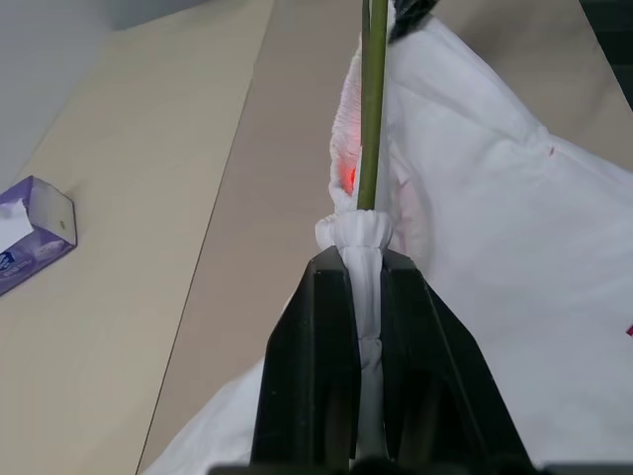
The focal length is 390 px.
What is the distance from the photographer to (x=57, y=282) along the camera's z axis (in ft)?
1.374

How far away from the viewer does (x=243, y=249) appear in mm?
357

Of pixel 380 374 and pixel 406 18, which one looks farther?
pixel 406 18

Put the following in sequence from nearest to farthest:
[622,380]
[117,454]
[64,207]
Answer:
[622,380], [117,454], [64,207]

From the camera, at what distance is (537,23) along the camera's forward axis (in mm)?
390

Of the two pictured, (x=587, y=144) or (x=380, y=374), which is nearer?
(x=380, y=374)

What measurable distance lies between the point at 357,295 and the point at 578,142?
313 mm

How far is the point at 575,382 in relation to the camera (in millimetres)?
217

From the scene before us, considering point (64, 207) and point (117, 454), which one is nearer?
point (117, 454)

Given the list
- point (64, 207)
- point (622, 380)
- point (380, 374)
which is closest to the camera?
point (380, 374)

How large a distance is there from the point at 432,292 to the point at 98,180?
529 millimetres

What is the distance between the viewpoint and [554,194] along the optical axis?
0.267m

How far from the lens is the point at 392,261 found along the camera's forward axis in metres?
0.082

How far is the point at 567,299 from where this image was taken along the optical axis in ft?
0.790

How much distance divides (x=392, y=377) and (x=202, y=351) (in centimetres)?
27.4

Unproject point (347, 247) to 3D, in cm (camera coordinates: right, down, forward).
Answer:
(0.7, 0.2, 8.6)

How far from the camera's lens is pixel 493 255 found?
26.8 cm

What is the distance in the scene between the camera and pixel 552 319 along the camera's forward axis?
0.778ft

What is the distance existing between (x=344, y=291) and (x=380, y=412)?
0.92 inches

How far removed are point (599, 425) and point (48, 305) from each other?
47.6 cm

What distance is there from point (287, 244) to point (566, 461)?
0.786 feet

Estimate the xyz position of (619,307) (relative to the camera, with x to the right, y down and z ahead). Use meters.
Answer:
(0.183, 0.042, 0.229)

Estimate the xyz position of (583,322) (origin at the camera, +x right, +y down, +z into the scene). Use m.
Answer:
(0.162, 0.051, 0.231)
